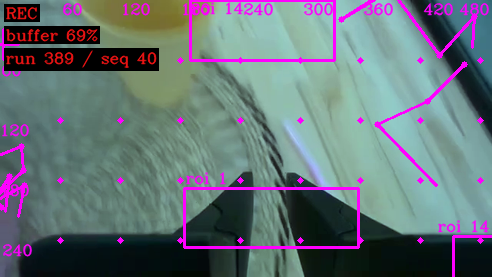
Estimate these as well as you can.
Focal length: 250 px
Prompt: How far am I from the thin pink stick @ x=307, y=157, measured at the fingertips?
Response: 6.0 inches.

